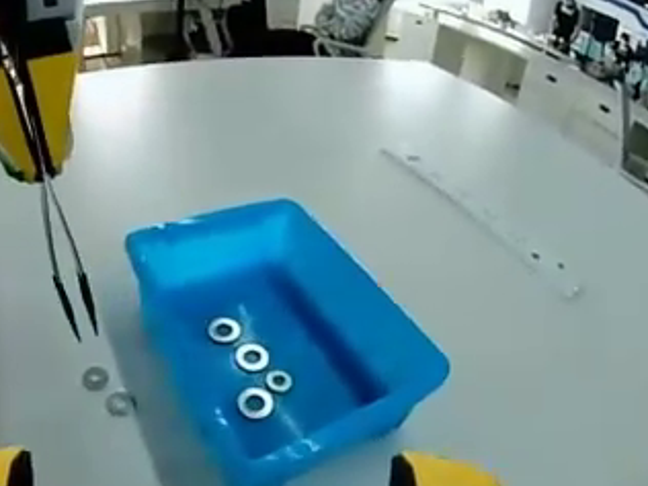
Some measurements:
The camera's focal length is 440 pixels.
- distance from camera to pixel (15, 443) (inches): 6
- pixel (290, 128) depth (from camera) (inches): 21
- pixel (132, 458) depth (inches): 7
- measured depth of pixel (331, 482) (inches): 8
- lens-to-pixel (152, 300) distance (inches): 9
